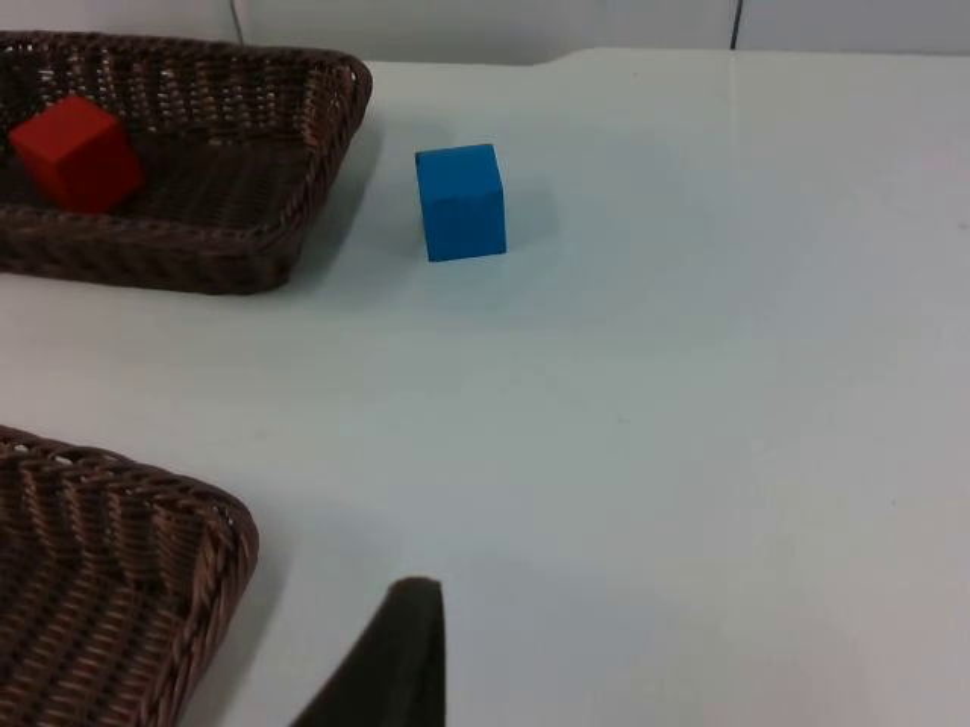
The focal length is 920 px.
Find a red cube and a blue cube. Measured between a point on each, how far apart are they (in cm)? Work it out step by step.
Red cube: at (75, 152), depth ≈ 56.1 cm
Blue cube: at (463, 202), depth ≈ 54.9 cm
Difference across the image ≈ 23.6 cm
Depth difference = 56.1 - 54.9 = 1.2 cm
Total distance = sqrt(difference across the image^2 + depth difference^2) = sqrt(23.6^2 + 1.2^2) = 23.6 cm
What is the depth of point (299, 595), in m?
0.43
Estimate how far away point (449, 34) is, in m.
0.74
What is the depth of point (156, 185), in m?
0.62
